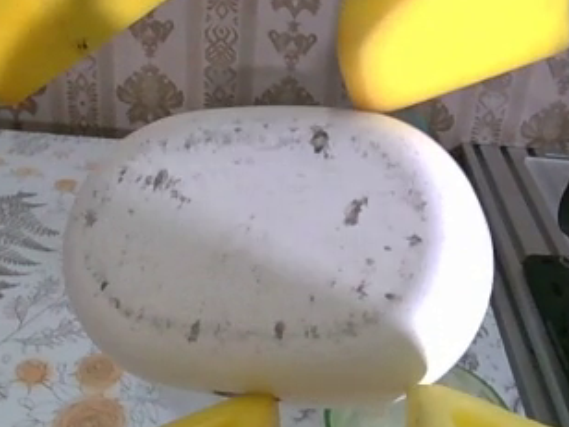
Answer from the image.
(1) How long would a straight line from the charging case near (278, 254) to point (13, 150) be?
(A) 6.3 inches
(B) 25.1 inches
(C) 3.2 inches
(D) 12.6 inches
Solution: B
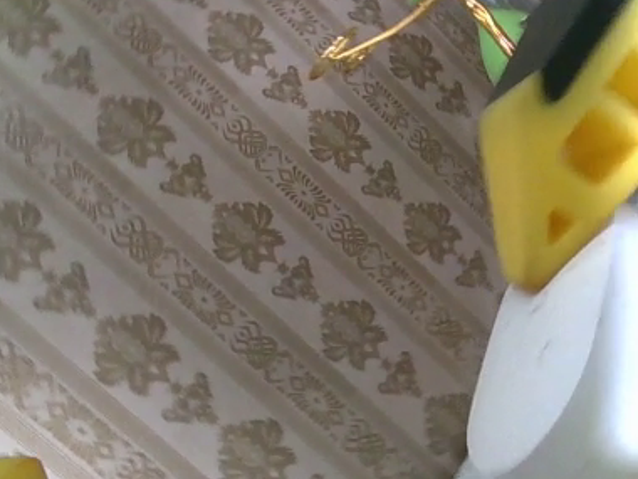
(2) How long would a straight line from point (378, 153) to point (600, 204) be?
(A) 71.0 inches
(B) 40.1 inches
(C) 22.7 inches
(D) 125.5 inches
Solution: C
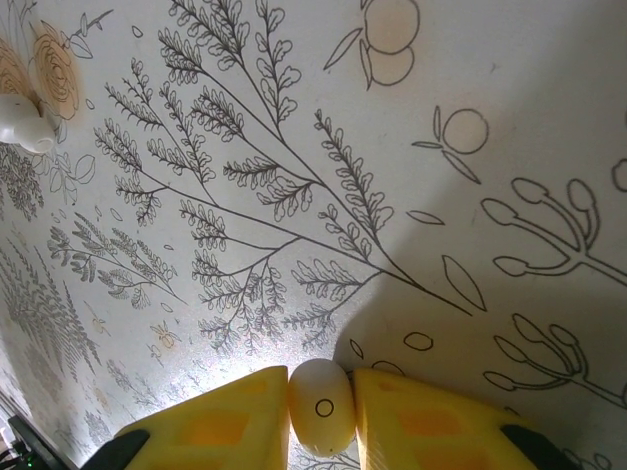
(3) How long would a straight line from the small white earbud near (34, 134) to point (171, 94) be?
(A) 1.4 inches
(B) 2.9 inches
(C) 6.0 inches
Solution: B
